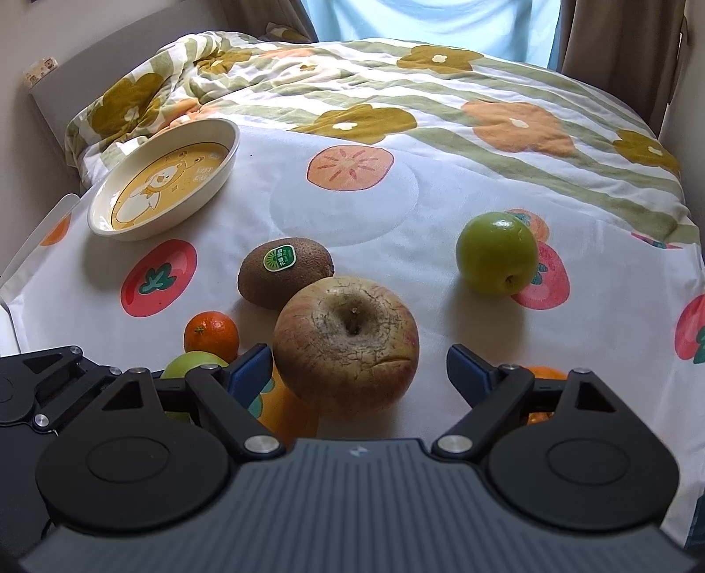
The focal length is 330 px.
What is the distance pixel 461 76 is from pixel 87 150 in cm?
124.1

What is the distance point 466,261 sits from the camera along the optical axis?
0.196 meters

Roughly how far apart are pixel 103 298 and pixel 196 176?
6.51 inches

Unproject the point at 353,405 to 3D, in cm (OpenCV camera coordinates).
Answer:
(-0.1, 5.5, 12.7)

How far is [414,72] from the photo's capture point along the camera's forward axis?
86.9 cm

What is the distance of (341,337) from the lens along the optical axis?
124 millimetres

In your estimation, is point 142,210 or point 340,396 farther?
point 142,210

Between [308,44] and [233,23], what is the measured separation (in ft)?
2.135

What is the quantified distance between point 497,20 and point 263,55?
0.995 meters

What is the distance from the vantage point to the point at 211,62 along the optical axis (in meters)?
1.044

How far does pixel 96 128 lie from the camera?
2.496 feet

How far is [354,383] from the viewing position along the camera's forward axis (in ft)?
0.408

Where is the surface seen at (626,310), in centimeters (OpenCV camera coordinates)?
(20.2, 2.9, 18.2)

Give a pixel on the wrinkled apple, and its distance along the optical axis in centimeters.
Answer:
(346, 344), 12.3 centimeters

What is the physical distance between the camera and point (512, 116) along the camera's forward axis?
26.40 inches

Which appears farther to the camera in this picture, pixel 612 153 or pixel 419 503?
pixel 612 153

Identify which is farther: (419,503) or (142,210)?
(142,210)

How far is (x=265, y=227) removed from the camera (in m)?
0.267
